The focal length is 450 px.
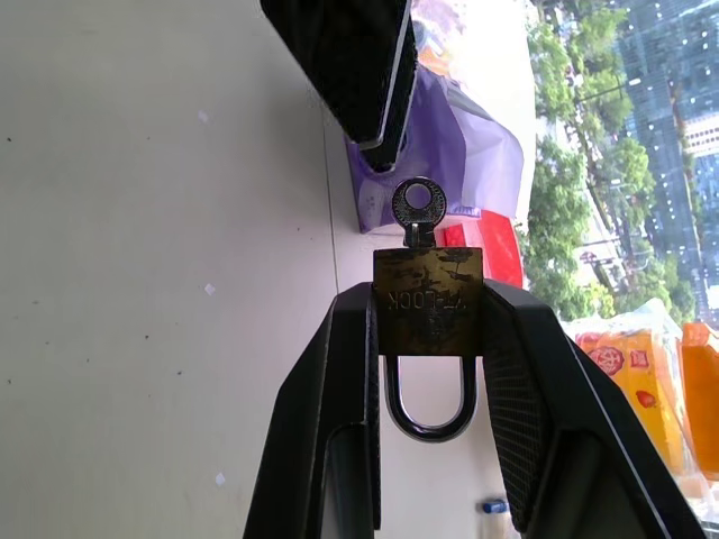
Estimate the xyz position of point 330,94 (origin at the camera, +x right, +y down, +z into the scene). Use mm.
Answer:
(-6, -41, 104)

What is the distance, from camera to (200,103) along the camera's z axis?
0.238 metres

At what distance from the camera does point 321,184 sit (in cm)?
30.4

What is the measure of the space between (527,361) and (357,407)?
27 millimetres

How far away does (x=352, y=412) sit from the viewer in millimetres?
61

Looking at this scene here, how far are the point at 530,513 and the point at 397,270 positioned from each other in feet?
0.168

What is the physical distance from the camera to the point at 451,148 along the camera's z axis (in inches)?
10.38

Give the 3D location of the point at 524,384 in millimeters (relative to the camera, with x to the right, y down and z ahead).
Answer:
(26, 18, 68)

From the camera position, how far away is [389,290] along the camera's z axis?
9.7 centimetres

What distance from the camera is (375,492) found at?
0.215 feet

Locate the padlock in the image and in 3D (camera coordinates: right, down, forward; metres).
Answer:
(429,301), at (0.016, 0.007, 0.095)

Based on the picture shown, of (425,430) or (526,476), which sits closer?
(526,476)

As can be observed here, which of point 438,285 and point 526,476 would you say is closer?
point 526,476

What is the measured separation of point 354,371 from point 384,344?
0.029 metres

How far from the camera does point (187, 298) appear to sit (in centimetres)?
20.1

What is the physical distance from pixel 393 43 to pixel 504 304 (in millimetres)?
58

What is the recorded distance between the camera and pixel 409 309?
95mm
